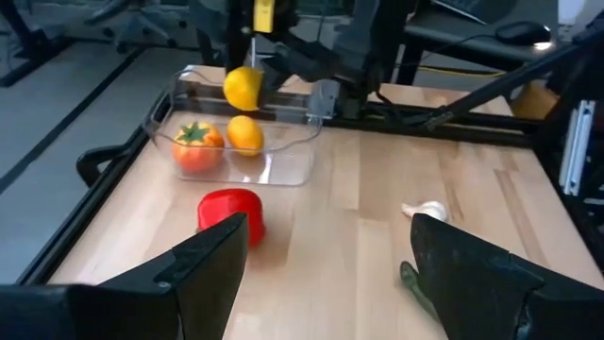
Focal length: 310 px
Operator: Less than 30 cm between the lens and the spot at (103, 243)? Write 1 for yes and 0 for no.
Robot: 0
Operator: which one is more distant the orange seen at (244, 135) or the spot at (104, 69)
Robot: Between the spot at (104, 69) and the orange seen at (244, 135), the one that lies farther from the camera is the spot at (104, 69).
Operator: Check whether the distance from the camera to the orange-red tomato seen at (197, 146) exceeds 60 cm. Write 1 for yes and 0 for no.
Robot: 0
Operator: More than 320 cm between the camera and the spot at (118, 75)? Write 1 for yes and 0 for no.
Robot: 0
